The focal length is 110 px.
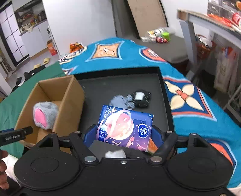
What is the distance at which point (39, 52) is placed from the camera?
187.3 cm

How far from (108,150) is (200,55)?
0.591 meters

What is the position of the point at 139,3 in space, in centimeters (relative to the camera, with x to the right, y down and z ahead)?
(11.2, -69.1, 58.6)

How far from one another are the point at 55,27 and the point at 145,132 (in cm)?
165.7

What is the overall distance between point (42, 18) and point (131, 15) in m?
2.425

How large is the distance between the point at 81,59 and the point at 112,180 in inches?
22.46

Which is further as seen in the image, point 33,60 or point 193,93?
point 33,60

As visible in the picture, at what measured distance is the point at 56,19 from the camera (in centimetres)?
98.7

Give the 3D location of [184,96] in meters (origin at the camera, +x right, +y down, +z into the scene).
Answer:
(0.184, -0.007, 0.301)

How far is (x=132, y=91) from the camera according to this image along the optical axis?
33.4 cm

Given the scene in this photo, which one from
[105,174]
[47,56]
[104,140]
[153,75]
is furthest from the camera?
[47,56]

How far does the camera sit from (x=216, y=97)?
0.553m

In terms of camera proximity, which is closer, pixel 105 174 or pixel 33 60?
pixel 105 174

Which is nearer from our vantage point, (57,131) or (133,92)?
(57,131)

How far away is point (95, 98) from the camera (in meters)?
0.336

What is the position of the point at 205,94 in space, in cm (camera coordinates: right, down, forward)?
(26.8, -1.4, 29.6)

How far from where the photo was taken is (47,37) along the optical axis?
5.787ft

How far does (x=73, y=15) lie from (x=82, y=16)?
138 millimetres

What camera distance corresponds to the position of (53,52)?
165.5cm

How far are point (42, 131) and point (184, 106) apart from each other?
1.378 feet

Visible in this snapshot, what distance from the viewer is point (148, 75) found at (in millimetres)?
367

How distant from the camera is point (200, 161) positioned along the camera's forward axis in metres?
0.045

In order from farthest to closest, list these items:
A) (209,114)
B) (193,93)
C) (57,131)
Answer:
1. (193,93)
2. (209,114)
3. (57,131)
